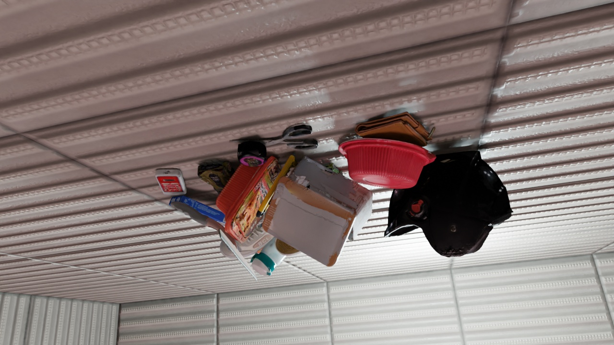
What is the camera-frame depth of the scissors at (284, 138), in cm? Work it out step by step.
Edges: (229, 140), (317, 140)
Physical span across the view ~ 17.2 cm
Span in pixels = 317 - 229 = 88 px
Focal length ~ 440 px
Depth = focal length * physical span / span in pixels = 440 * 17.2 / 88 = 86.0 cm
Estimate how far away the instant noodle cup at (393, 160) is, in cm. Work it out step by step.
Edges: (338, 146), (434, 161)
Physical span across the view ~ 19.3 cm
Span in pixels = sqrt((434 - 338)**2 + (161 - 146)**2) = 97 px
Depth = focal length * physical span / span in pixels = 440 * 19.3 / 97 = 87.5 cm
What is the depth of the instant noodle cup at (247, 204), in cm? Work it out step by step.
Edges: (272, 156), (233, 239)
Physical span across the view ~ 20.1 cm
Span in pixels = sqrt((272 - 233)**2 + (239 - 156)**2) = 92 px
Depth = focal length * physical span / span in pixels = 440 * 20.1 / 92 = 96.1 cm
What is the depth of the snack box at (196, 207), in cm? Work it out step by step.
Edges: (171, 198), (224, 217)
Physical span across the view ~ 14.7 cm
Span in pixels = sqrt((224 - 171)**2 + (217 - 198)**2) = 56 px
Depth = focal length * physical span / span in pixels = 440 * 14.7 / 56 = 115.5 cm
